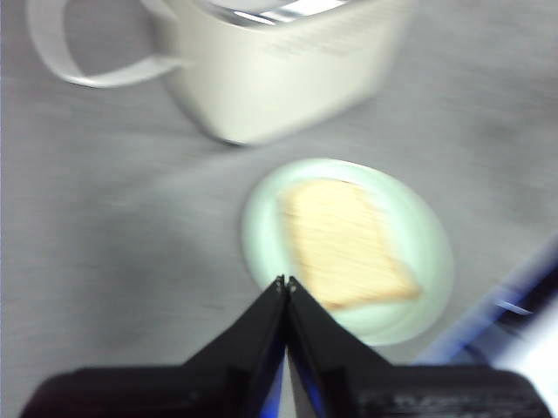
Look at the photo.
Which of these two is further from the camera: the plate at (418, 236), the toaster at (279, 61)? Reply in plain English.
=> Between the plate at (418, 236) and the toaster at (279, 61), the more distant from the lens is the plate.
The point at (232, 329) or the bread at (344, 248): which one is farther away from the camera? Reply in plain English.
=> In this photo, of the point at (232, 329) and the bread at (344, 248), the more distant one is the bread at (344, 248).
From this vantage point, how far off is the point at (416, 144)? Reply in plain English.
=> From the lens, the point at (416, 144) is about 519 mm away.
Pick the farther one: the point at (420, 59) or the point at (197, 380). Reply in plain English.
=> Comparing the point at (197, 380) and the point at (420, 59), the more distant object is the point at (420, 59).
